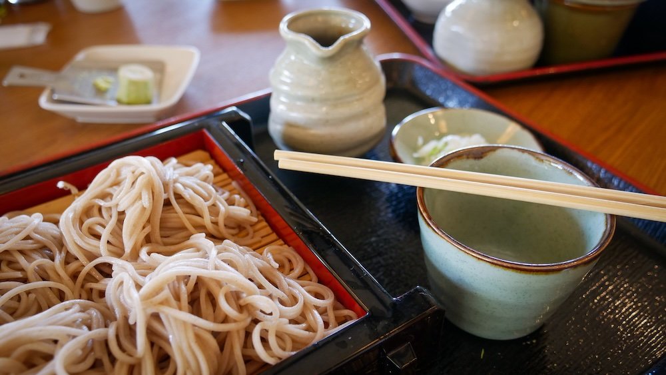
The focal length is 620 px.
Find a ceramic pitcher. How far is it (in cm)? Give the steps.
Position in the image: (327, 85)
Edge pixels: (322, 9), (331, 153)
Apparent size = sqrt((331 - 322)^2 + (153 - 9)^2) = 144 px
True size ≈ 8.2 cm
Depth = focal length * true size / apparent size = 620 * 8.2 / 144 = 35.3 cm
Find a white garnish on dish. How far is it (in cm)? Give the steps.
Position in the image: (445, 146)
Edge pixels: (412, 155), (483, 136)
Apparent size = sqrt((483 - 412)^2 + (155 - 136)^2) = 73 px
True size ≈ 4.4 cm
Depth = focal length * true size / apparent size = 620 * 4.4 / 73 = 37.4 cm
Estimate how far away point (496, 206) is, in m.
0.32
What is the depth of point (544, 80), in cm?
45.9
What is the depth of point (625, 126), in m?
0.42
